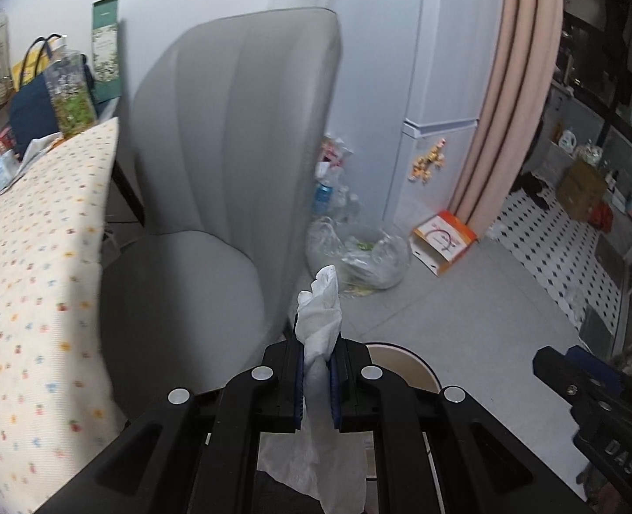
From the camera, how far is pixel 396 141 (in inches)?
30.26

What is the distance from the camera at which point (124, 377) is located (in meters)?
0.355

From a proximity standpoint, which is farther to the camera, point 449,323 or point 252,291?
point 449,323

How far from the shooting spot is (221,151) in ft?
1.446

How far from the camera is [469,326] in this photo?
2.967 feet

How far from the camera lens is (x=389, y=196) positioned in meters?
0.912

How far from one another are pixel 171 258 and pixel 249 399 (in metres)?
0.549

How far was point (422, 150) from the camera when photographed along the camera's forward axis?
29.82 inches

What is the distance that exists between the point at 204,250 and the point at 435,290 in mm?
870

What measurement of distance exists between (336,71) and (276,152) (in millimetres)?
121

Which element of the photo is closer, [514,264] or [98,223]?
[98,223]

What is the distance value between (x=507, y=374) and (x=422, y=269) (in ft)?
1.894

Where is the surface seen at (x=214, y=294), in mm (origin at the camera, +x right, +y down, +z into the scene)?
(-190, 70, 477)

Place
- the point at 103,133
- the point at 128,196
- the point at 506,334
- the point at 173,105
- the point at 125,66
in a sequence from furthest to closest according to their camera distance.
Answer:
the point at 506,334
the point at 128,196
the point at 125,66
the point at 173,105
the point at 103,133

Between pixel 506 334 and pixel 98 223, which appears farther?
pixel 506 334

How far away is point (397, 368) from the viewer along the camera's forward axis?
1.518ft

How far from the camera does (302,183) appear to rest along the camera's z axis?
0.928 feet

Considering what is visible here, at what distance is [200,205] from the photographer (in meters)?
0.539

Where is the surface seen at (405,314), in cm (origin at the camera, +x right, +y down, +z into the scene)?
(32.9, 21.1, 94.4)

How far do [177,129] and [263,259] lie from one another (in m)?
0.317

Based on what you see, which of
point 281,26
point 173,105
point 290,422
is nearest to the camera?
point 290,422

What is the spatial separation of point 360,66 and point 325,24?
0.591 meters

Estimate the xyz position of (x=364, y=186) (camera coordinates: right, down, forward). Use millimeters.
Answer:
(187, -271, 999)
